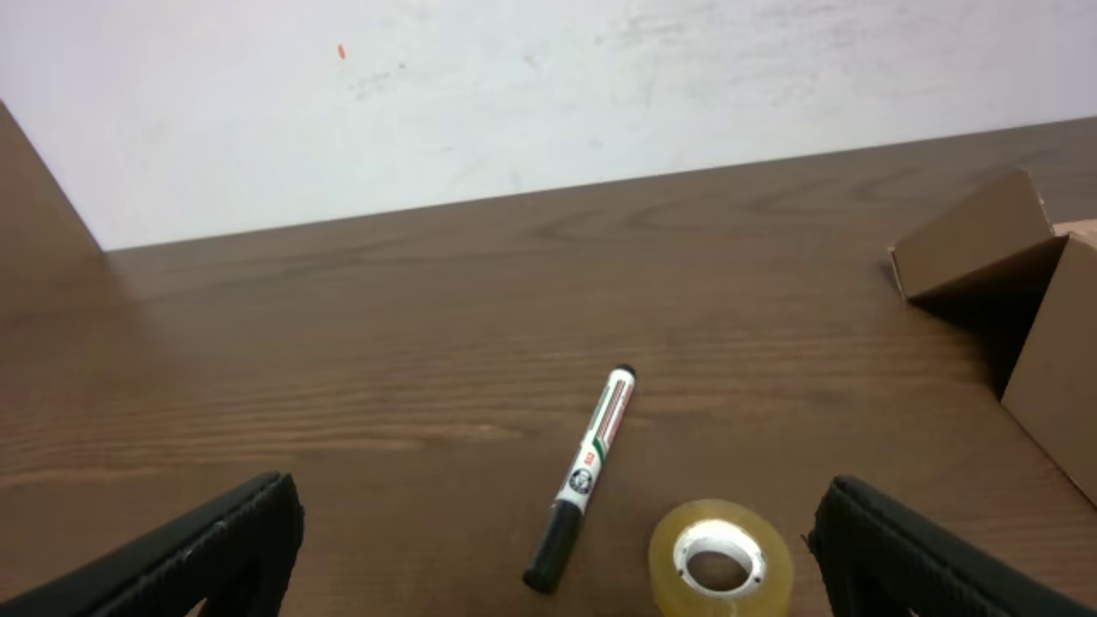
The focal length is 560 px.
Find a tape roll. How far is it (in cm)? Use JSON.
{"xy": [710, 525], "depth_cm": 23.2}
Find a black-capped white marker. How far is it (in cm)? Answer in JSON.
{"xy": [569, 506], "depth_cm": 25.8}
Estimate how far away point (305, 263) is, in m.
0.55
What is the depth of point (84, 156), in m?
0.59
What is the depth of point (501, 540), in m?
0.26
